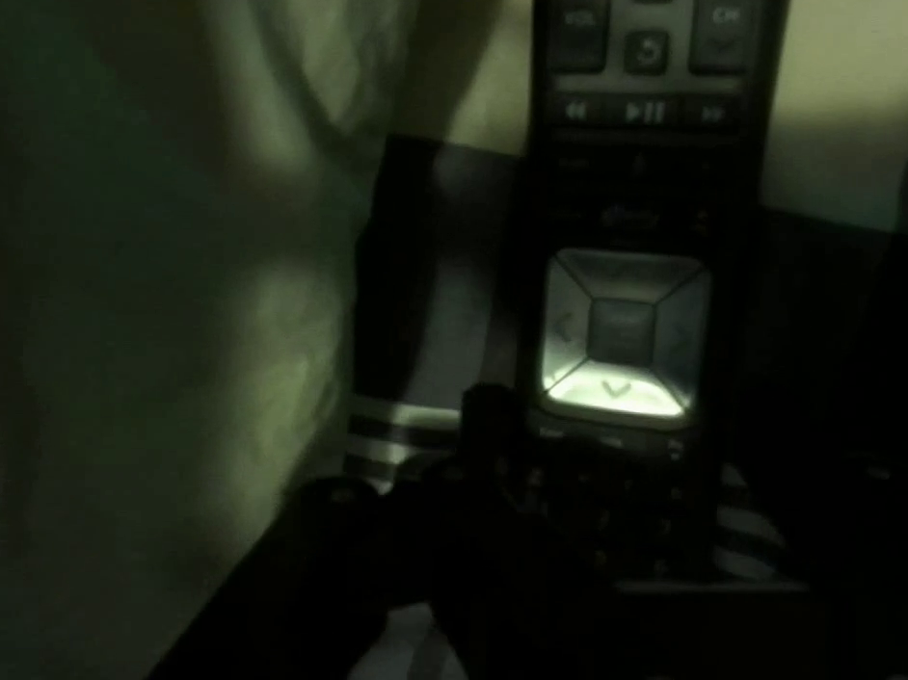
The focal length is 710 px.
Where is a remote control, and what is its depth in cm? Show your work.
Location: (654, 55)
Edges: (516, 268), (735, 285)
Size in the image = √((735 - 516)² + (285 - 268)²) = 220 px
Actual size ≈ 4.4 cm
Distance from the camera = focal length × actual size / size in the image = 710 × 4.4 / 220 = 14.2 cm
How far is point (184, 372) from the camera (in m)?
0.110
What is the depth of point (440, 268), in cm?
15.8
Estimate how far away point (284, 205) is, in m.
0.114
